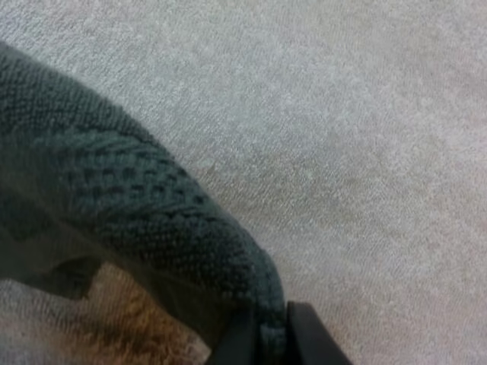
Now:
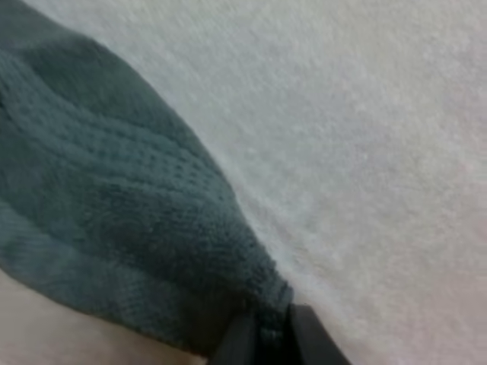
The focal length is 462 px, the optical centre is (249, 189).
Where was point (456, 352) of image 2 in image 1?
out of view
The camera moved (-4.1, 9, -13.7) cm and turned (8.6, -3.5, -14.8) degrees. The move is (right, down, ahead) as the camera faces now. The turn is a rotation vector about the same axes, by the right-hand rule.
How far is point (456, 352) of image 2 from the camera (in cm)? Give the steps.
Match in image 1: out of view, so can't triangulate
Estimated depth ≈ 37.9 cm
